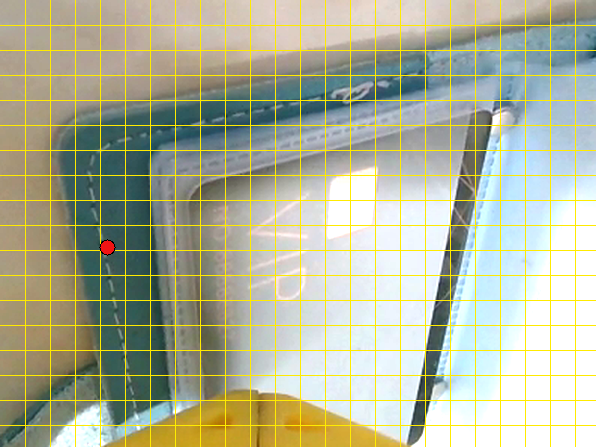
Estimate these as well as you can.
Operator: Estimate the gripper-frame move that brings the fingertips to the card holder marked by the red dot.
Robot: 0.8 inches to the left, then 1.3 inches up, then 0.0 inches back.
